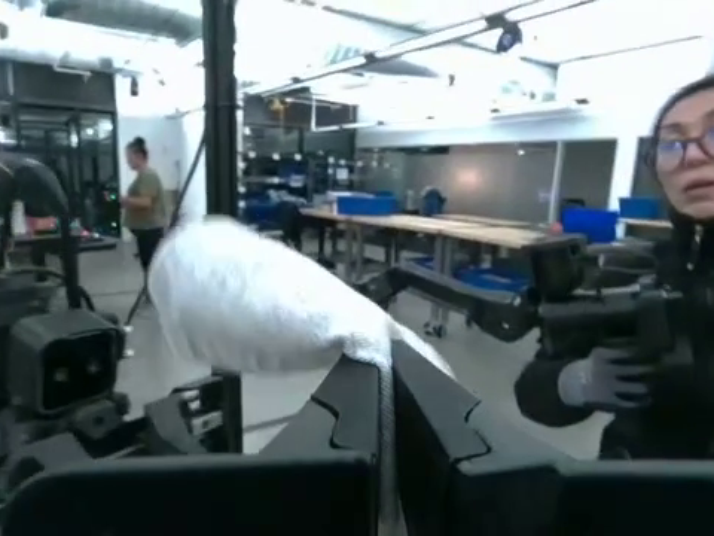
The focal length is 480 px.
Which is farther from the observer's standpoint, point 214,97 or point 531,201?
point 531,201

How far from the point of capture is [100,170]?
4.971 meters

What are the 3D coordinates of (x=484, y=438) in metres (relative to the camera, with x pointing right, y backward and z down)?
(0.017, -0.064, 0.022)

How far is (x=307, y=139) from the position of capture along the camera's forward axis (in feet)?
18.848

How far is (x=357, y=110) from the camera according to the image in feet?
19.063

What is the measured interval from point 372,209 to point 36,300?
523.7 centimetres

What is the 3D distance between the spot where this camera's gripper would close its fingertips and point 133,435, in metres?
0.231

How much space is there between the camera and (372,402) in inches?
2.94

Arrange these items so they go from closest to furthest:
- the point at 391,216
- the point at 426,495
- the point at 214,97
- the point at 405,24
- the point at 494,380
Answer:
1. the point at 426,495
2. the point at 214,97
3. the point at 494,380
4. the point at 405,24
5. the point at 391,216

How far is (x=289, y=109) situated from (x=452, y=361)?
349.7 centimetres

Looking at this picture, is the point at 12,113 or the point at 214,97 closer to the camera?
the point at 214,97

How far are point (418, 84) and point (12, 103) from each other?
170.67 inches

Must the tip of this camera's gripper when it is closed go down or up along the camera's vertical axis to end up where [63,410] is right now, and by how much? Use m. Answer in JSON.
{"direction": "down", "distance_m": 0.060}

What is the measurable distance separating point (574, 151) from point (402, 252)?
201.9cm

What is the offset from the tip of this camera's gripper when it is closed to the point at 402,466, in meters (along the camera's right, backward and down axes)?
(0.003, 0.021, 0.016)

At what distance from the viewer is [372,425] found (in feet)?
0.223

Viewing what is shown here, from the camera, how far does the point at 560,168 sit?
5.060m

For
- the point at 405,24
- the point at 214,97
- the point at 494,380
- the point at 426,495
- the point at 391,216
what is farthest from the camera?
the point at 391,216

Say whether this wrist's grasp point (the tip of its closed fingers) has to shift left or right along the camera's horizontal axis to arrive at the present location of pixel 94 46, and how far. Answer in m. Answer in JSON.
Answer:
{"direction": "left", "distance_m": 2.665}

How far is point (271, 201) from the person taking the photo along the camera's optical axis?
573.5 cm

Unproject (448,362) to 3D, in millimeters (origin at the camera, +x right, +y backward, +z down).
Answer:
(746, -3996, 777)

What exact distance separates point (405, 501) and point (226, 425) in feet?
0.916

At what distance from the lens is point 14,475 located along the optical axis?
0.700ft

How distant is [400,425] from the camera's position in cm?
8.8

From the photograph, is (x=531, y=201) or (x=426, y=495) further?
(x=531, y=201)

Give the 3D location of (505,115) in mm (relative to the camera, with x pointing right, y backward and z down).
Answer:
(1615, -5365, -1672)

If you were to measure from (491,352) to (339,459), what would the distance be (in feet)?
14.394
